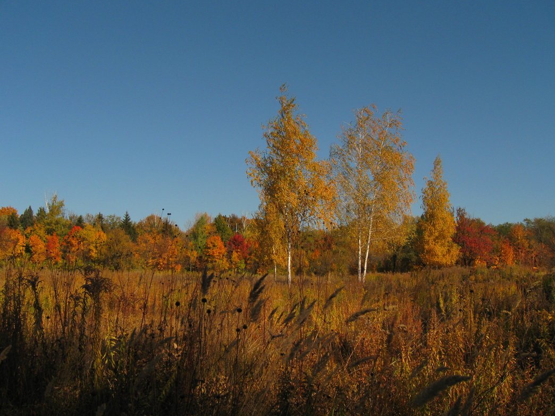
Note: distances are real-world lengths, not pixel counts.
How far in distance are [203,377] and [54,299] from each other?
15.7ft

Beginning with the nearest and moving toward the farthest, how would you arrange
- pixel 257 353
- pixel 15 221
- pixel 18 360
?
pixel 18 360 < pixel 257 353 < pixel 15 221

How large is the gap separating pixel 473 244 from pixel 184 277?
30.1 metres

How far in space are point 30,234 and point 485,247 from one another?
36.2 m

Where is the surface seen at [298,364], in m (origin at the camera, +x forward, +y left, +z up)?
(3.26, -0.18, -1.36)

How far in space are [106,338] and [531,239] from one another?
47.5 metres

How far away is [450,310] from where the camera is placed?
15.5ft

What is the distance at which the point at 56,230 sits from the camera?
32.9 metres

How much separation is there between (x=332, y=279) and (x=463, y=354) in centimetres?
208

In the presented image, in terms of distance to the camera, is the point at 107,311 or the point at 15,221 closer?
the point at 107,311

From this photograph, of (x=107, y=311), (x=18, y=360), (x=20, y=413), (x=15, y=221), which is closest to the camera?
(x=20, y=413)

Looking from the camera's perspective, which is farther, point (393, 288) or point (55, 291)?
point (393, 288)

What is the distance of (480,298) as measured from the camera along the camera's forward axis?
668cm

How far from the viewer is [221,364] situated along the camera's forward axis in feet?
10.6

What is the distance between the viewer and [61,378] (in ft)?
8.08

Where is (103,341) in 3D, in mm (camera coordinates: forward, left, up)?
(3516, 1636, -1258)

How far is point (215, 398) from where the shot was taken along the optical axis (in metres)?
2.45

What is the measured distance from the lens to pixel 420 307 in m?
6.98

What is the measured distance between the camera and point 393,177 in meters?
20.0

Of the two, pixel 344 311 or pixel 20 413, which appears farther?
pixel 344 311

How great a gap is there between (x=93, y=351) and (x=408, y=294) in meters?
7.08

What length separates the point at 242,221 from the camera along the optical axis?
65.4 metres

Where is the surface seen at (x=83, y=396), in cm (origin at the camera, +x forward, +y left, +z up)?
(249, 129, -125)
